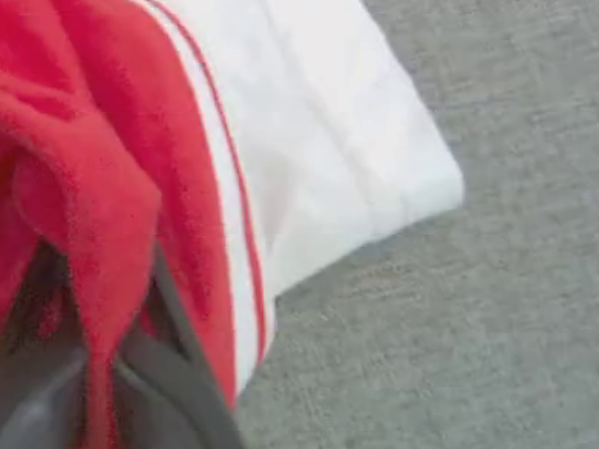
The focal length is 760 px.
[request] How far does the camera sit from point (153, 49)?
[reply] Somewhere near 4.1 in.
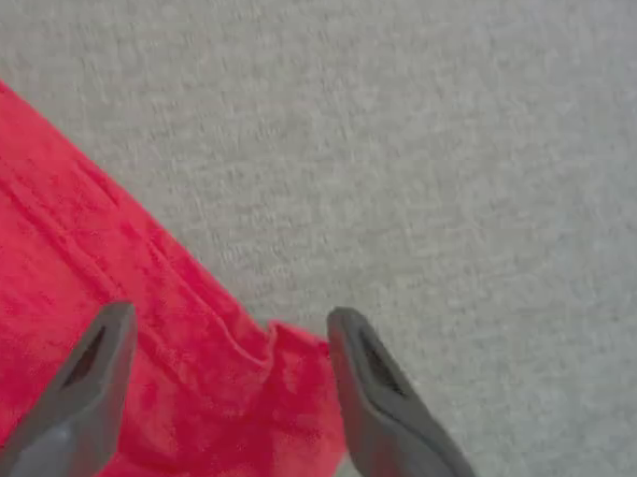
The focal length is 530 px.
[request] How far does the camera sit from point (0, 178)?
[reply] Somewhere near 4.7 in.
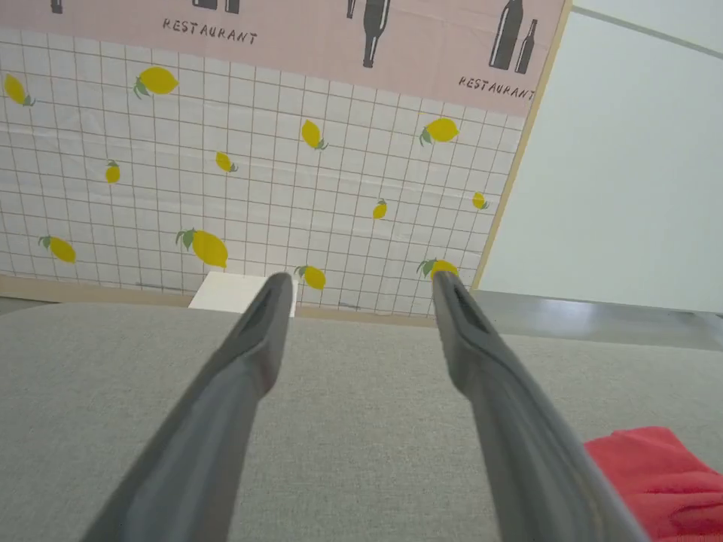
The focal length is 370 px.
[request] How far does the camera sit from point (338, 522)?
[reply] Somewhere near 8.8 in.
